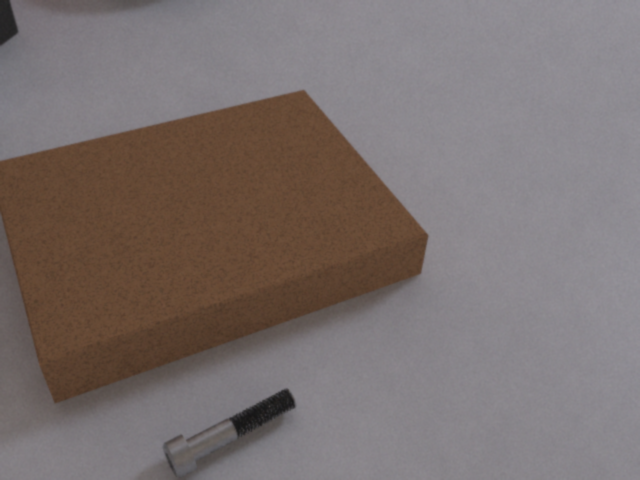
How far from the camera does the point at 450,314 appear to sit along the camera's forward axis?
28.7 centimetres

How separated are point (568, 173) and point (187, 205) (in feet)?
0.630

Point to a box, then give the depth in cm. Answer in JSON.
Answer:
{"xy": [195, 236], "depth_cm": 27.9}

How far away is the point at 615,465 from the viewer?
241 millimetres

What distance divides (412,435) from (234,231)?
10.4 cm

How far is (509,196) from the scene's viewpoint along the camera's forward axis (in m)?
0.342

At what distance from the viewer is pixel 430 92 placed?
40.6 cm

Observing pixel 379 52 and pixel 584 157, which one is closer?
pixel 584 157

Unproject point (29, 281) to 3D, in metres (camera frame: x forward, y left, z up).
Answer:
(0.259, 0.106, -0.015)

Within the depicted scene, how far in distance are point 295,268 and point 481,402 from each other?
0.084 meters

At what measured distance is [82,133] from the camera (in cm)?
36.6

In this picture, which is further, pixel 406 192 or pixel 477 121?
pixel 477 121

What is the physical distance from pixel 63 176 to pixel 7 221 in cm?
3.3

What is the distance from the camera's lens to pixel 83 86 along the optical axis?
0.398 metres

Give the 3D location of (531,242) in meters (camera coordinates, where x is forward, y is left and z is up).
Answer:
(0.319, -0.095, -0.001)

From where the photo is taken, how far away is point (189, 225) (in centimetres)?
28.3

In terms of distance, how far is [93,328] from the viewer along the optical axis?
0.244m

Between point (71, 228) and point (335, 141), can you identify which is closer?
point (71, 228)
